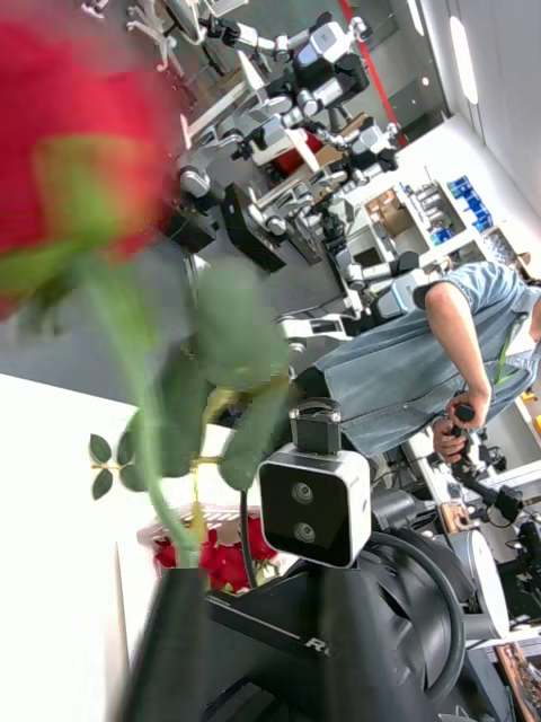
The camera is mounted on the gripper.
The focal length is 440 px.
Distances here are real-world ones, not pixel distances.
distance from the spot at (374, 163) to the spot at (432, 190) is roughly 2.7 m
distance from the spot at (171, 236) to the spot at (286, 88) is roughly 1.1 m
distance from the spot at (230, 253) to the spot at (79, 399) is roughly 3.1 m
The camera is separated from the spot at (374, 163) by 3.5 m.
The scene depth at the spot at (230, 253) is 3.6 m.
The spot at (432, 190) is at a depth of 5.7 m.
